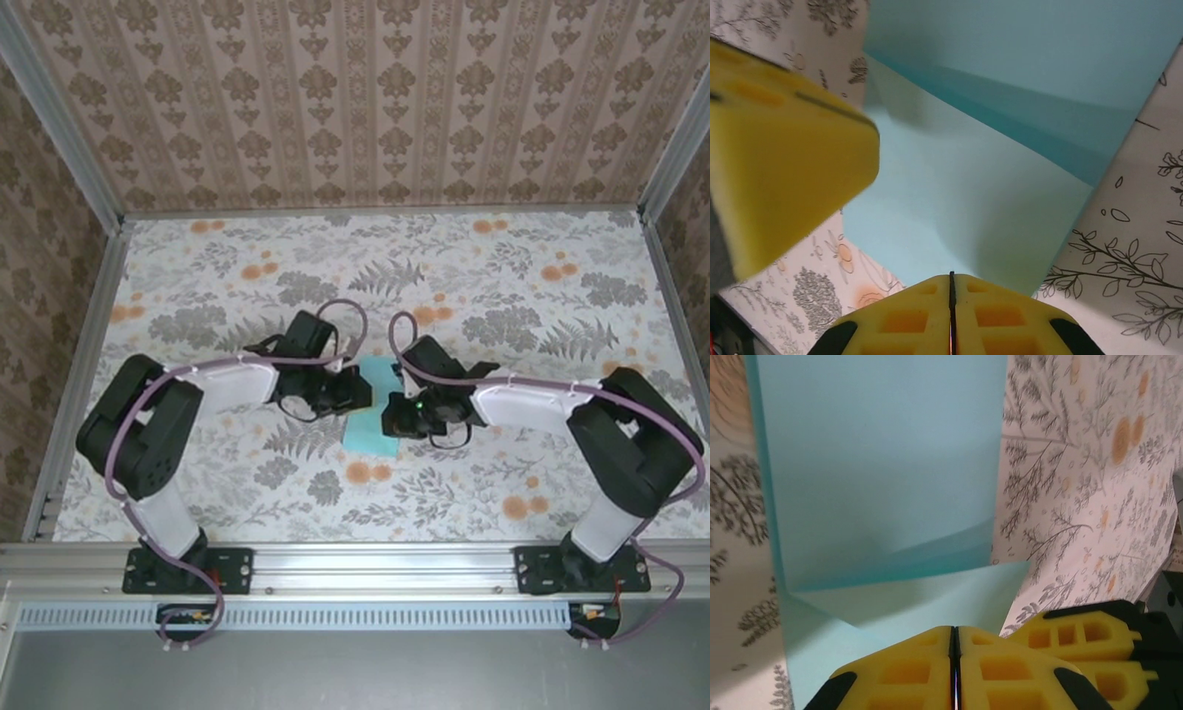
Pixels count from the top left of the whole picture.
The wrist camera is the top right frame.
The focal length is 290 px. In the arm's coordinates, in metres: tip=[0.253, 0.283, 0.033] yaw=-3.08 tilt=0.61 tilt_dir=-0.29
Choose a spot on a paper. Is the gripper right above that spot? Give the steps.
Paper: at (990, 199)
Spot straight below the gripper: (980, 259)
Error right in the picture ~ 0.005 m
Error up in the picture ~ 0.025 m
Picture right, in the arm's axes = (cos(yaw), sin(yaw)) = (cos(-3.08), sin(-3.08)) = (-0.998, -0.062)
Picture up, in the arm's axes = (-sin(yaw), cos(yaw)) = (0.062, -0.998)
Move = error right * picture right + error up * picture up = 0.005 * (-0.998, -0.062) + 0.025 * (0.062, -0.998) = (-0.003, -0.025) m
Goal = tip + move = (0.253, 0.283) + (-0.003, -0.025) = (0.250, 0.258) m
Length of the move = sqrt((-0.003)**2 + (-0.025)**2) = 0.025 m
Lined up (within 0.02 m)? 0.025 >= 0.02, so no
